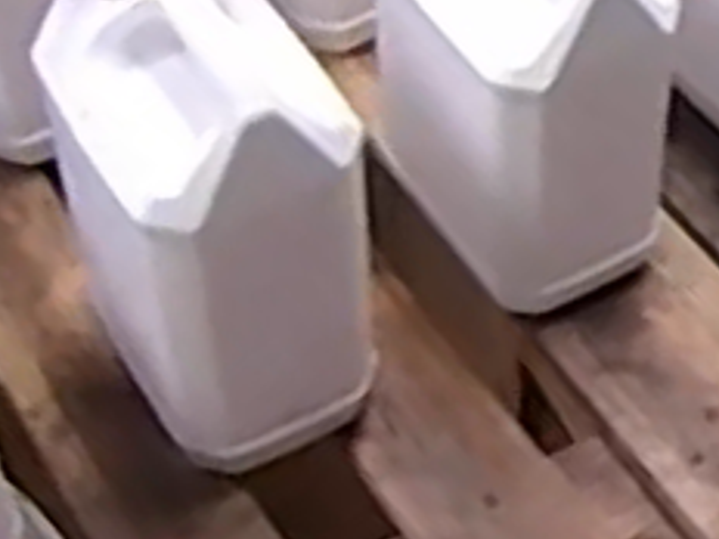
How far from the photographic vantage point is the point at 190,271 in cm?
85.1

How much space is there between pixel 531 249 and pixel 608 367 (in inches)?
3.20

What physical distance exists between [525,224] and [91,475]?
258 mm

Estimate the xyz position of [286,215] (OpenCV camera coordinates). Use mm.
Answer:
(-31, -23, 836)

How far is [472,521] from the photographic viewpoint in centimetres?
95.6

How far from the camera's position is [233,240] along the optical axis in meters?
0.83

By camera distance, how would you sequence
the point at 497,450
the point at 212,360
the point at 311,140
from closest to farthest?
the point at 311,140 < the point at 212,360 < the point at 497,450

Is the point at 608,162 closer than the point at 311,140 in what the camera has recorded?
No

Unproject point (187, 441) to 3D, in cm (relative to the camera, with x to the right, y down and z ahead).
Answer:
(-8.5, 8.6, 96.3)

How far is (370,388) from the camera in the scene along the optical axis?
99.9 centimetres

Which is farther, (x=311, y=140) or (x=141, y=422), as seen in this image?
(x=141, y=422)

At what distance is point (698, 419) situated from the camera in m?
0.99

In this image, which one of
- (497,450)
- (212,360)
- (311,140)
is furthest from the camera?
(497,450)

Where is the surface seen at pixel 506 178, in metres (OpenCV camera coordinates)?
(0.072, -0.044, 0.942)

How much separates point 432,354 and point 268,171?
252 mm

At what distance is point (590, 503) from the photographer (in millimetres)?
975

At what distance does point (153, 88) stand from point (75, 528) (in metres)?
0.25

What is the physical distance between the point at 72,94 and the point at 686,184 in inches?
14.57

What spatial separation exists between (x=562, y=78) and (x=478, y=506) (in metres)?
0.22

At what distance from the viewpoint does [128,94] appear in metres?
0.88

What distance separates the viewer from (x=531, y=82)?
89.4cm

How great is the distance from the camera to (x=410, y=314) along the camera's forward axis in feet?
3.43

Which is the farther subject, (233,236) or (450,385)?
(450,385)
